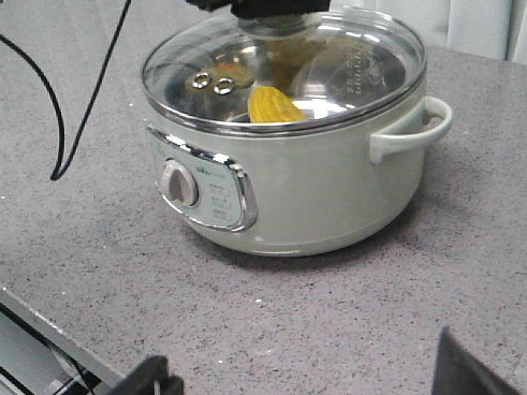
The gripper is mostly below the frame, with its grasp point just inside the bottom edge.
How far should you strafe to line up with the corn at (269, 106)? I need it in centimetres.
2.8 cm to the left.
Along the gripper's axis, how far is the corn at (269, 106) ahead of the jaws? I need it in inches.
15.7 in.
